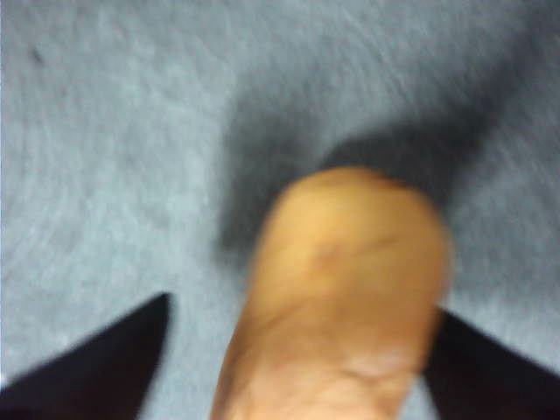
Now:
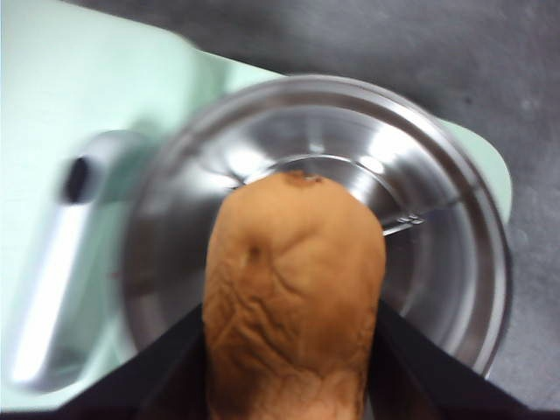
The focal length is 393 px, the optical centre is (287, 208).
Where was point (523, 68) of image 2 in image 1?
out of view
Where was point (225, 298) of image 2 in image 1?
moved
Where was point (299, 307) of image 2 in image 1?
moved
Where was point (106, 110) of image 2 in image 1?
out of view
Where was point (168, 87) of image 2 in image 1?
out of view
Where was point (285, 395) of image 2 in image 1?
moved
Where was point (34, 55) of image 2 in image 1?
out of view
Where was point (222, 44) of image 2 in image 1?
out of view
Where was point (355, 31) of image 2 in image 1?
out of view
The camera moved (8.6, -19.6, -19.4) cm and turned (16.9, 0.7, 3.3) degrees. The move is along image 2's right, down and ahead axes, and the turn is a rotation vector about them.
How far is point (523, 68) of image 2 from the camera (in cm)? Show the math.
In image 1: out of view, so can't triangulate
Depth by eye ≈ 26.6 cm
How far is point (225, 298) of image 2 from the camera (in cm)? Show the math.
In image 1: it moved, so can't triangulate
Depth by eye ≈ 8.3 cm
